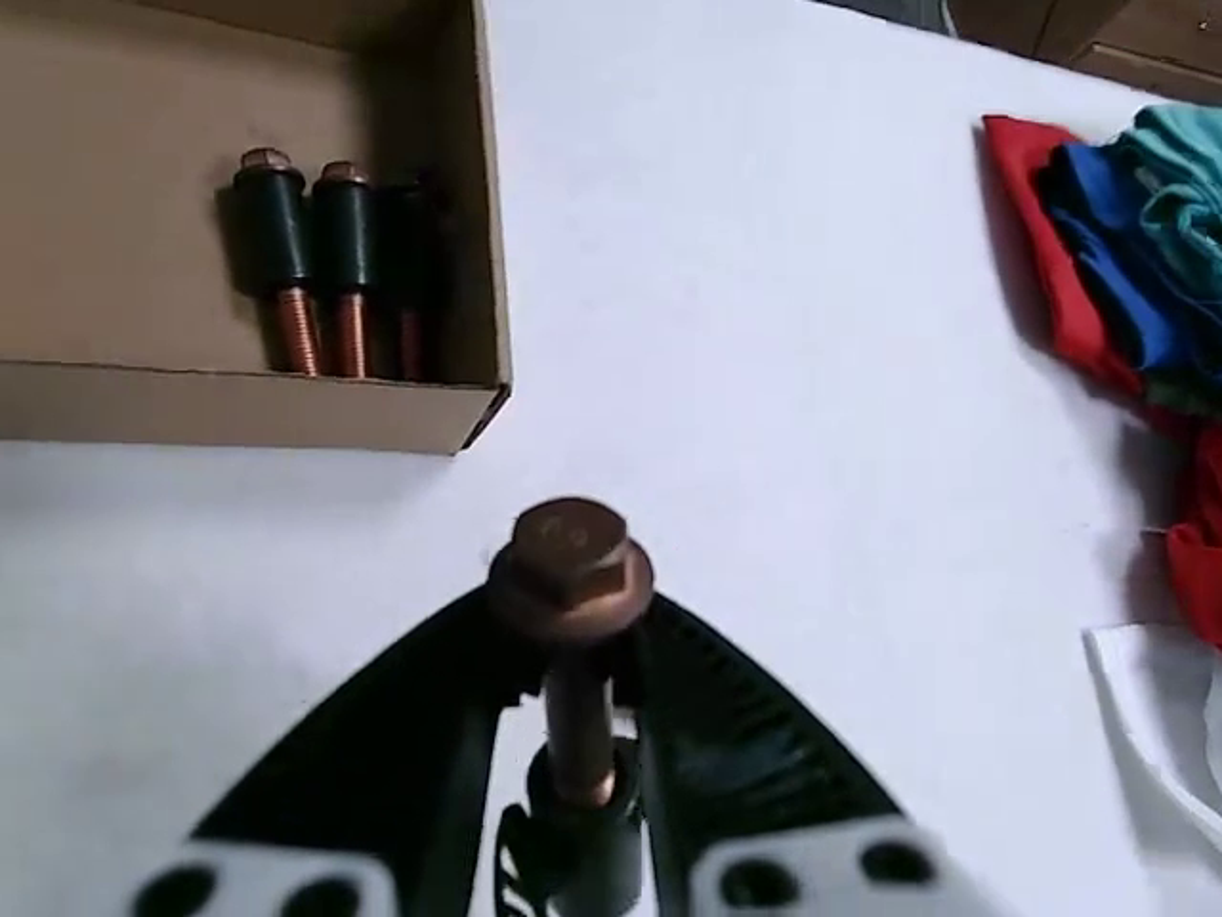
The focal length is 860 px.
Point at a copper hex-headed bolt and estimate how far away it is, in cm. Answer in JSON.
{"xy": [270, 186], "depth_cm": 27.3}
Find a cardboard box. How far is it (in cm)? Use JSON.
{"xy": [134, 104], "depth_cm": 28.7}
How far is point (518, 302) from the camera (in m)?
0.32
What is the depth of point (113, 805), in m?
0.22
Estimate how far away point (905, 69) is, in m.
0.47
